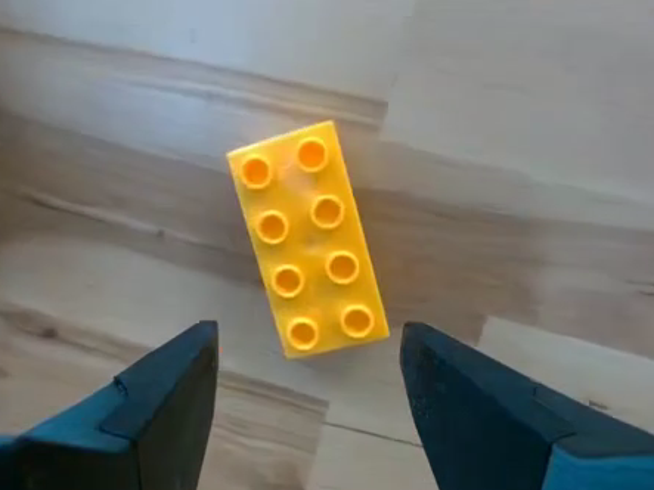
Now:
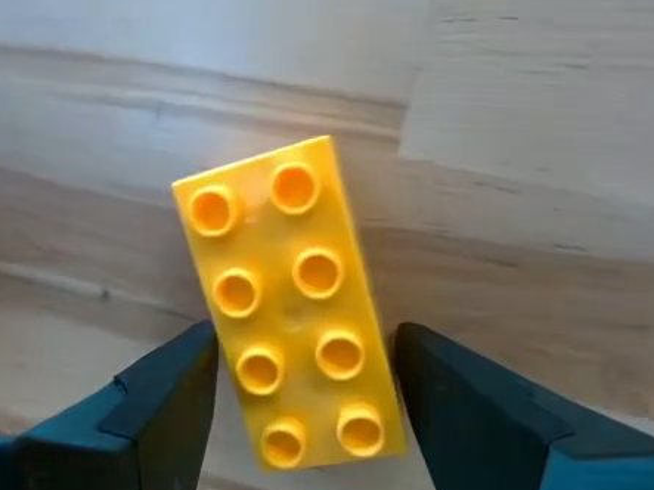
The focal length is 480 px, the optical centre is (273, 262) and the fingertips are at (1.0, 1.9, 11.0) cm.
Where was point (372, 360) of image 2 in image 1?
[364, 272]
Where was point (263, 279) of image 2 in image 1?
[290, 217]
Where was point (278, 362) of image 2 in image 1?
[300, 274]
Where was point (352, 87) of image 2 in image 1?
[347, 89]
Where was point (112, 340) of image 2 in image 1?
[164, 268]
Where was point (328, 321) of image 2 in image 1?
[334, 244]
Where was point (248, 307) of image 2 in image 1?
[280, 237]
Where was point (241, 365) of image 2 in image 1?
[274, 277]
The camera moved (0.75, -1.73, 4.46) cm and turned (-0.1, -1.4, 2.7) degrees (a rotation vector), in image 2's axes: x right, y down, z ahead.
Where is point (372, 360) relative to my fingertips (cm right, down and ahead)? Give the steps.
Same point in image 1: (364, 272)
Lens distortion: small
With the camera's turn undone = (364, 272) rotated by (0.1, 1.4, -2.7) degrees = (377, 267)
Shift in y = 267 − 360 = -93 px
Pixels from centre = 267 − 262 = 5 px
Depth = (focal length × move down − pixels from centre × move ahead) ÷ shift = (480 × (-1.73) − 5 × 4.46) ÷ (-93) = (-830.4 − 22.3) ÷ (-93) = -852.7 ÷ (-93) = 9.2 cm
Right of the camera = (x − centre x) × depth ÷ focal length = (372 − 273) × 9.2 ÷ 480 = 1.9 cm
Down from the camera = (y − centre y) × depth ÷ focal length = (360 − 262) × 9.2 ÷ 480 = 1.9 cm
Offset = (right, down, depth) − fingertips = (1.9, 1.9, 9.2) − (1.0, 1.9, 11.0) = (0.9, 0.0, -1.8) cm
Would closing now pinch that exact spot? yes
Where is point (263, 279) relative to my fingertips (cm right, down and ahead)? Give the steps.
Same point in image 1: (290, 217)
Lens distortion: small
With the camera's turn undone = (290, 217) rotated by (0.1, 1.4, -2.7) degrees = (300, 215)
Shift in y = 215 − 279 = -64 px
Pixels from centre = 215 − 262 = -47 px
Depth = (focal length × move down − pixels from centre × move ahead) ÷ shift = (480 × (-1.73) − (-47) × 4.46) ÷ (-64) = (-830.4 − (-209.62)) ÷ (-64) = -620.78 ÷ (-64) = 9.7 cm
Right of the camera = (x − centre x) × depth ÷ focal length = (263 − 273) × 9.7 ÷ 480 = -0.2 cm
Down from the camera = (y − centre y) × depth ÷ focal length = (279 − 262) × 9.7 ÷ 480 = 0.3 cm
Offset = (right, down, depth) − fingertips = (-0.2, 0.3, 9.7) − (1.0, 1.9, 11.0) = (-1.2, -1.6, -1.3) cm
Would closing now pinch that exact spot? no
